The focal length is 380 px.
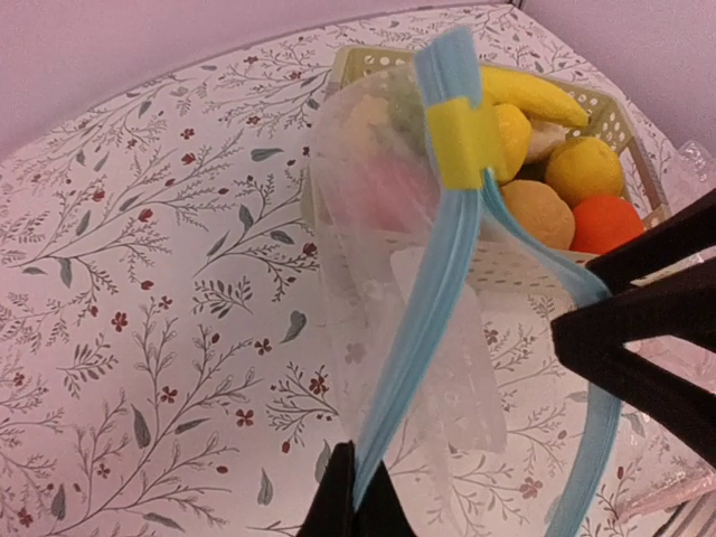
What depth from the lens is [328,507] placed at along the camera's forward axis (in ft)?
0.21

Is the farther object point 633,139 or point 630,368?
point 633,139

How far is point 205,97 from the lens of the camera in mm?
401

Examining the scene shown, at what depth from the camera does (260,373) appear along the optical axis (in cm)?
26.4

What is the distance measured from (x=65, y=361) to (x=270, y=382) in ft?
0.62

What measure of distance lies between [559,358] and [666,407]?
33mm

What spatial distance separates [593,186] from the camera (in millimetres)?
281

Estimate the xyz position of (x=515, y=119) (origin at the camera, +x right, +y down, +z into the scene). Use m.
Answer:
(0.124, -0.111, 0.263)

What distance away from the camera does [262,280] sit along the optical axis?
0.975 feet

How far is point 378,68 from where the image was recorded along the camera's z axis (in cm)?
33.2

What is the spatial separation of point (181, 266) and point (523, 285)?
0.28 m

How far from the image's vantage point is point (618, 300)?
0.246 ft

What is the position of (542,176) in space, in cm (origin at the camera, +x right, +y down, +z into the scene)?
(18.4, -8.6, 33.7)

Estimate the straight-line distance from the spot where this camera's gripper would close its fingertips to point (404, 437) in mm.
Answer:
171

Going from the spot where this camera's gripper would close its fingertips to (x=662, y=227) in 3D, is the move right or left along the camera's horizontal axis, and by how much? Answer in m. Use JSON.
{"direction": "right", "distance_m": 0.091}

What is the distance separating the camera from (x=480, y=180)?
0.07 meters

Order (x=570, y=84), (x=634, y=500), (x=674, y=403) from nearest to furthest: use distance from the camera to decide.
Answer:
(x=674, y=403) < (x=634, y=500) < (x=570, y=84)

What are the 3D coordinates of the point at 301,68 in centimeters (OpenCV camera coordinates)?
(-6.5, -24.0, 42.6)

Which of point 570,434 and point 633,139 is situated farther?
point 633,139

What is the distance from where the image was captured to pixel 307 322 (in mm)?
283

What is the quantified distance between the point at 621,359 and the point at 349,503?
7.2cm

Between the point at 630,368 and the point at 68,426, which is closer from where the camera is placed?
the point at 630,368

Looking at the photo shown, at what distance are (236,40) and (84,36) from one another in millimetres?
214

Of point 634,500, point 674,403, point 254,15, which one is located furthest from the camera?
point 254,15

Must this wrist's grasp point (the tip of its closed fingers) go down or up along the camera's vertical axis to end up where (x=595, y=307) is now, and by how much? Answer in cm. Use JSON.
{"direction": "up", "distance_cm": 4.1}

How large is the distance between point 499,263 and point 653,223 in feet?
0.51

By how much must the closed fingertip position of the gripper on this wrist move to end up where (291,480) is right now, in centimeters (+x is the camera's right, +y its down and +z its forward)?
(-4.3, 9.6, 13.6)
